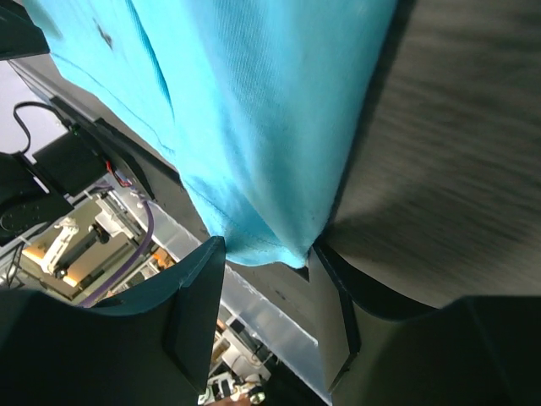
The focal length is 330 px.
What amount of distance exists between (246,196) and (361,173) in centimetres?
5.3

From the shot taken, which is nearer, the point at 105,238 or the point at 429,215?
the point at 429,215

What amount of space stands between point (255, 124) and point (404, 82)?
4.8 cm

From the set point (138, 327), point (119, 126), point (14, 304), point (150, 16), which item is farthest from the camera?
point (119, 126)

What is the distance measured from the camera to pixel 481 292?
9.0cm

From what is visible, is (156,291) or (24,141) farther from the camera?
(24,141)

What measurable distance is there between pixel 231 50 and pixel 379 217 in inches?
2.52

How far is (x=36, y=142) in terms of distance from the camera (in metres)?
0.62

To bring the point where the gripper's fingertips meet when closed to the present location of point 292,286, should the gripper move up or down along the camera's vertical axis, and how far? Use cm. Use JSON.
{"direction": "down", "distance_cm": 3.8}

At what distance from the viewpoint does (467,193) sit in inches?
2.81

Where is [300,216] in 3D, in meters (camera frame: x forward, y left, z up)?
(0.121, -0.010, -0.005)

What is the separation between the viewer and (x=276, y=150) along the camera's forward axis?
10.3 cm

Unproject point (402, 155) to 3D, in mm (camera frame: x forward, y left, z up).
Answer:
(77, -31, 11)

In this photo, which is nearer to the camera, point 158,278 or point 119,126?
point 158,278

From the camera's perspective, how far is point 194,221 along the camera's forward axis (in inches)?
11.96

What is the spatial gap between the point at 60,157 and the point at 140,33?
0.29 meters

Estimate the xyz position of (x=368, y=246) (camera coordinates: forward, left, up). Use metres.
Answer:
(0.117, -0.034, -0.016)

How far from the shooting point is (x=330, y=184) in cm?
10.2

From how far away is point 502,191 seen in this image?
0.213ft

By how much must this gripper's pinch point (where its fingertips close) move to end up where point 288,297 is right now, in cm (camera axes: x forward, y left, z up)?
(9.8, -1.5, -5.3)

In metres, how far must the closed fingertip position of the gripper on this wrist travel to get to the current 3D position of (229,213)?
0.02

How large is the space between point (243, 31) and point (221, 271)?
0.300ft

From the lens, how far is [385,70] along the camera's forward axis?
0.214ft

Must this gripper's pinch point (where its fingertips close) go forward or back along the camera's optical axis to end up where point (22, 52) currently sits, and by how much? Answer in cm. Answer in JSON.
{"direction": "forward", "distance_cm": 3.5}

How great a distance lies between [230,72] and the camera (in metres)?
0.09

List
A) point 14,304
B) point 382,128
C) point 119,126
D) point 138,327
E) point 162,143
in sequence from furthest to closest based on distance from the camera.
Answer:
point 119,126, point 162,143, point 382,128, point 138,327, point 14,304
